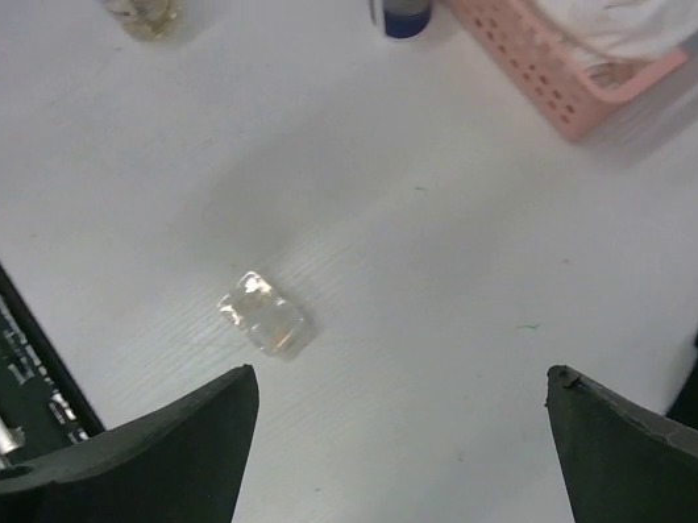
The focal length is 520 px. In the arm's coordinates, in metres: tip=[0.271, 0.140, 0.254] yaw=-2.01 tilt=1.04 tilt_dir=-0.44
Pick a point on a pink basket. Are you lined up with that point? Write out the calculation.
Pink basket: at (520, 38)
Where the gripper would land if lowered straight down: (402, 388)
Gap right in the image ≈ 0.083 m
Gap up in the image ≈ 0.248 m
Image right, in the arm's axes = (cos(yaw), sin(yaw)) = (cos(-2.01), sin(-2.01)) = (-0.425, -0.905)
Image up, in the arm's axes = (-sin(yaw), cos(yaw)) = (0.905, -0.425)
Move = gap right × image right + gap up × image up = 0.083 × (-0.425, -0.905) + 0.248 × (0.905, -0.425) = (0.189, -0.181) m
Target = tip + move = (0.271, 0.140) + (0.189, -0.181) = (0.460, -0.041) m
Length of the move = √(0.189² + (-0.181)²) = 0.262 m
Lined up (within 0.02 m)? 0.262 ≥ 0.02, so no
